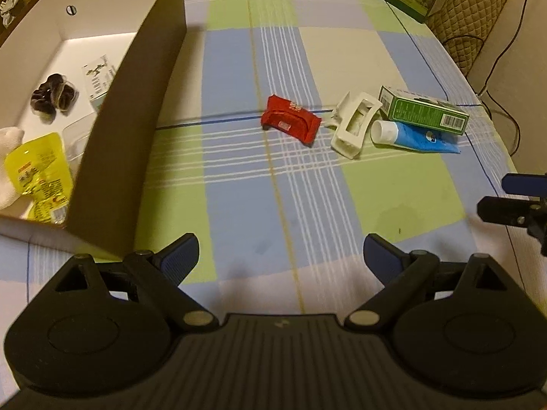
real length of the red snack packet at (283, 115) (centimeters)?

Probably 6 cm.

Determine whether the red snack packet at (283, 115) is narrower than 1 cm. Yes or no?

No.

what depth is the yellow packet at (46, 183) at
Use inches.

Looks like 9 in.

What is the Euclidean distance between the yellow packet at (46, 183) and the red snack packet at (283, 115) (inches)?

About 11 in, straight-line.

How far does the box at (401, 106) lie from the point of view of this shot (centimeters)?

The box at (401, 106) sits about 30 cm away.

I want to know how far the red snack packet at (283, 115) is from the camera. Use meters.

The camera is 0.30 m from the red snack packet at (283, 115).

